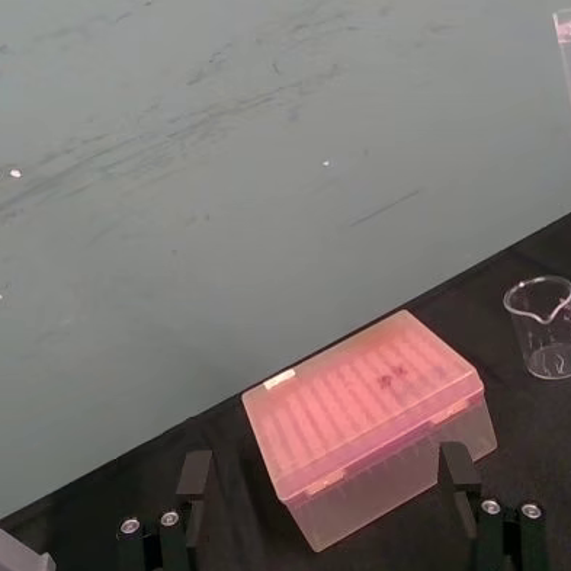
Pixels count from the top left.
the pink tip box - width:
115mm
